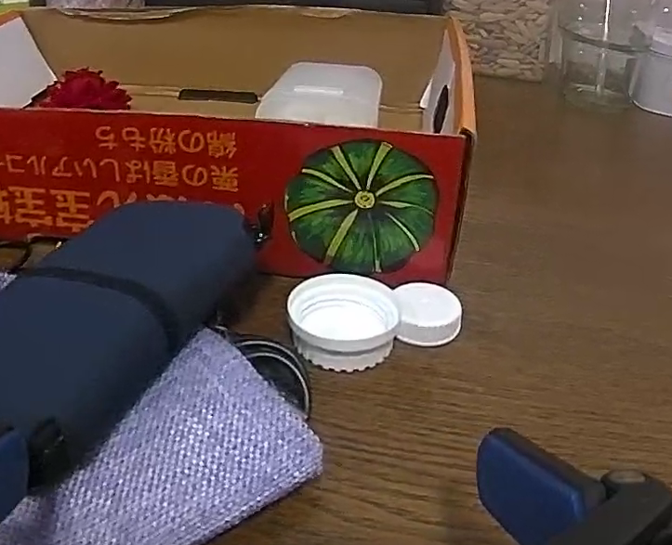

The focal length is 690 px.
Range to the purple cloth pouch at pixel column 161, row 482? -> Estimated at 17.9 centimeters.
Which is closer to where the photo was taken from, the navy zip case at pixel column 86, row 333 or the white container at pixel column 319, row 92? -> The navy zip case, I think.
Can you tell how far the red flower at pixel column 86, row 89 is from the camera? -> Maybe 42.3 centimeters.
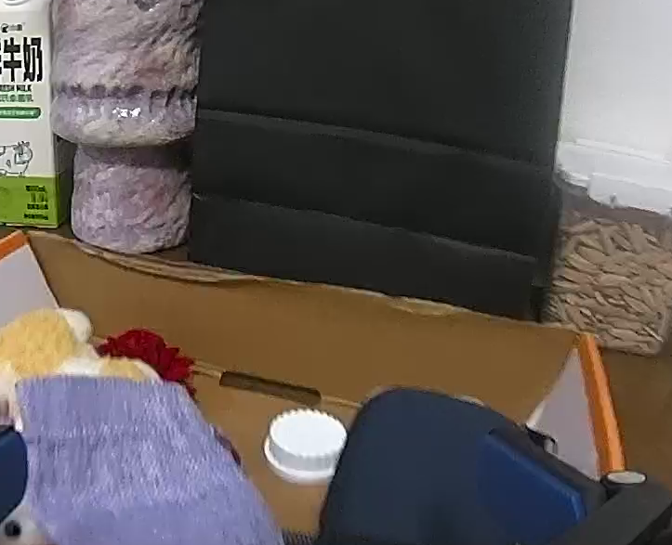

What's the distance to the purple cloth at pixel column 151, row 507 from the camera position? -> About 24.5 centimeters.
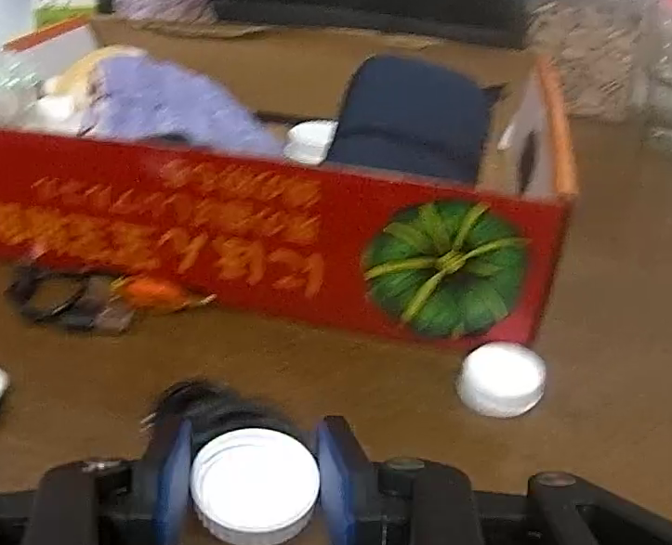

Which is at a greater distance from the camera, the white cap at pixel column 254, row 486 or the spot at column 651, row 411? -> The spot at column 651, row 411 is the farther one.
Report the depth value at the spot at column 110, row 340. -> About 26.5 centimeters.
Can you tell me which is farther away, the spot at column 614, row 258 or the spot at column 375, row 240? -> The spot at column 614, row 258, I'd say.
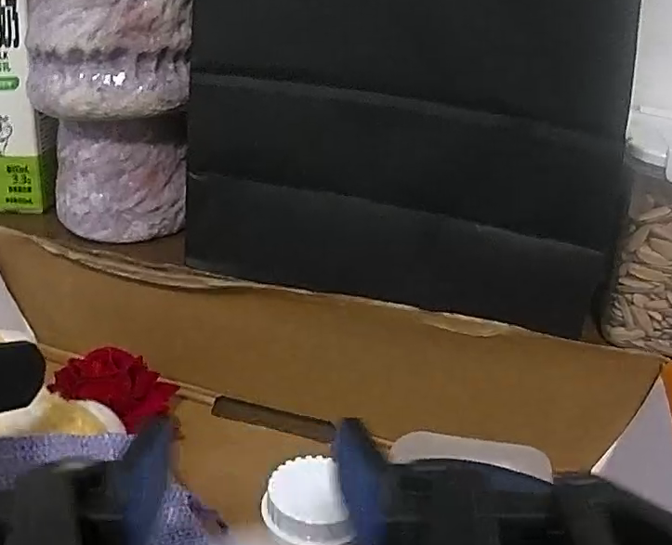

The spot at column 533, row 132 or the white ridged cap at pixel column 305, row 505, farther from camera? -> It would be the spot at column 533, row 132.
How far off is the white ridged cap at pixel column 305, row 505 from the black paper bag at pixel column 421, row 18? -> Around 25.4 centimeters.
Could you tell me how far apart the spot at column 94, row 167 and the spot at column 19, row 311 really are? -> Close to 15.3 centimeters.
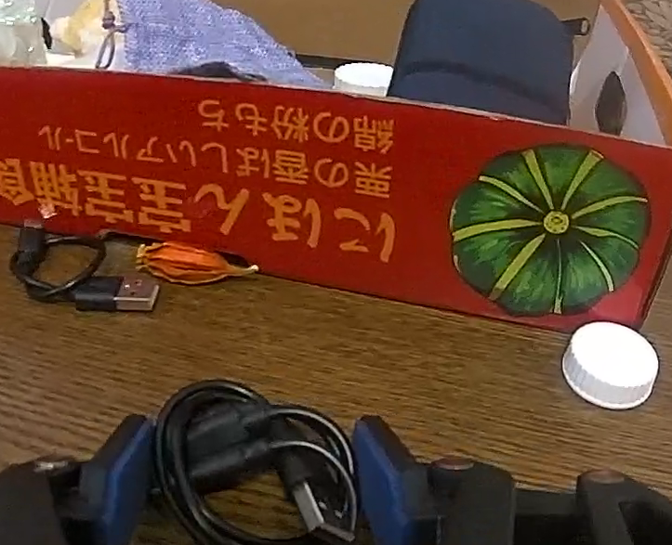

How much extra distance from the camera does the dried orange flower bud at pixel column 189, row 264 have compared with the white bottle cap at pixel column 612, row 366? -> By about 3.4 centimeters.
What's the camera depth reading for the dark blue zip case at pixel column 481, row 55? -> That's 25.3 centimeters.
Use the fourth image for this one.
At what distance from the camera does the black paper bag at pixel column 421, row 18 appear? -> Roughly 35.5 centimeters from the viewpoint.
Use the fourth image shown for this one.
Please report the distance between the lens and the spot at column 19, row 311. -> I'd say 33.6 centimeters.
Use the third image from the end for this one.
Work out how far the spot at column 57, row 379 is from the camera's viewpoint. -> 24.2 centimeters, roughly.
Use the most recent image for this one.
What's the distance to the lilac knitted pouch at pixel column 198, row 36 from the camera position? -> Maybe 29.2 centimeters.
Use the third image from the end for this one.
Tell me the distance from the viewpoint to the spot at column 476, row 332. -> About 26.3 centimeters.
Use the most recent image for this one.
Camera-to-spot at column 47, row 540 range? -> Its depth is about 7.1 centimeters.
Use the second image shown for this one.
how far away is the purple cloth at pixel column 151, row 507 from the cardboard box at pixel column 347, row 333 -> Around 15.9 centimeters.
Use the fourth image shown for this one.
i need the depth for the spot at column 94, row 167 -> 45.7 centimeters, roughly.
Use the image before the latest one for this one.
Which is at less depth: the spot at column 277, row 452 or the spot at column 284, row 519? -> The spot at column 284, row 519 is in front.
